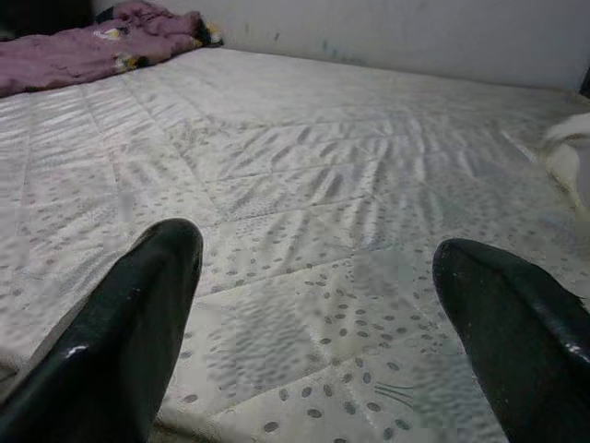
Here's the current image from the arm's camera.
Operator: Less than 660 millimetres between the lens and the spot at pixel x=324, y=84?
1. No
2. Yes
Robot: 1
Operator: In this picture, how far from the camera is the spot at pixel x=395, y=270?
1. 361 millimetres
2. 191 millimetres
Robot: 1
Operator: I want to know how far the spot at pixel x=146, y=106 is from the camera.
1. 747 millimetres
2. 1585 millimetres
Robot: 1
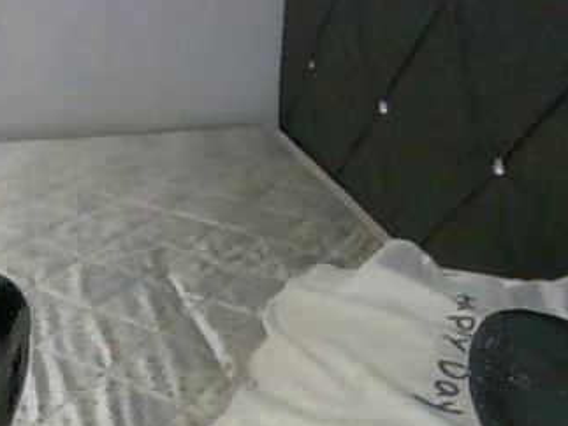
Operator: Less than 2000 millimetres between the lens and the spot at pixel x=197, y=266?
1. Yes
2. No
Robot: 1
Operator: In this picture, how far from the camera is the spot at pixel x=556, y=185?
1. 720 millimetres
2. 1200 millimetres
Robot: 1
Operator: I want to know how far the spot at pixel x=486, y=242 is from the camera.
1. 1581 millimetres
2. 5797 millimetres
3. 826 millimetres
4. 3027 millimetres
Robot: 3
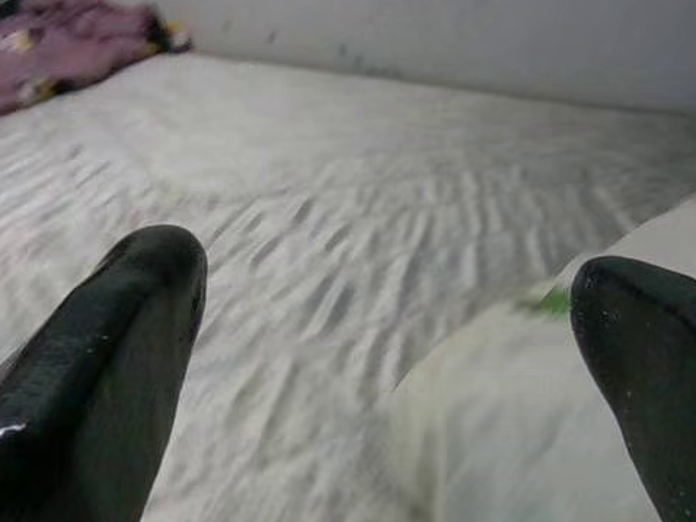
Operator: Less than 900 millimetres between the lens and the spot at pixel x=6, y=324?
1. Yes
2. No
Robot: 1
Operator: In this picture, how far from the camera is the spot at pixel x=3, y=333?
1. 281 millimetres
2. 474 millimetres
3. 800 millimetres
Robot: 2
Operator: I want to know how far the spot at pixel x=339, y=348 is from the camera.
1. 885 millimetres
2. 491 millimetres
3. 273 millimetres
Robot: 2
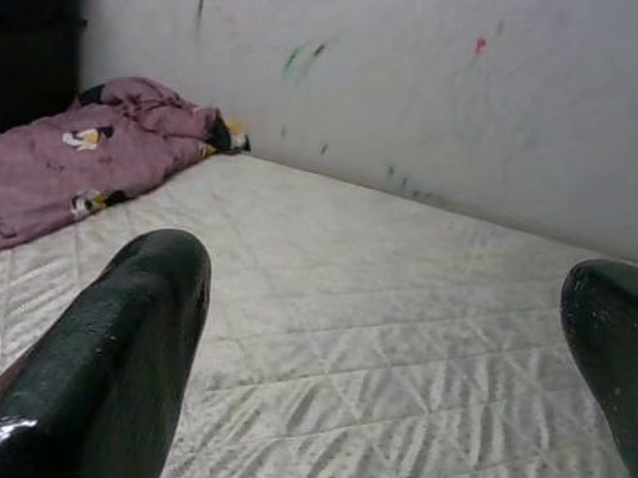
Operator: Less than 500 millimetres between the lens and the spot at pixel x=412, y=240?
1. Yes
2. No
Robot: 2
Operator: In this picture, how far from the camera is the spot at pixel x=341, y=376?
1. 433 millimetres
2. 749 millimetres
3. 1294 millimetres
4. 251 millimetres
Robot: 2
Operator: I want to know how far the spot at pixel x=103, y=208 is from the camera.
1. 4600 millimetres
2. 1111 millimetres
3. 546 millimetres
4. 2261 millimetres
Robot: 2
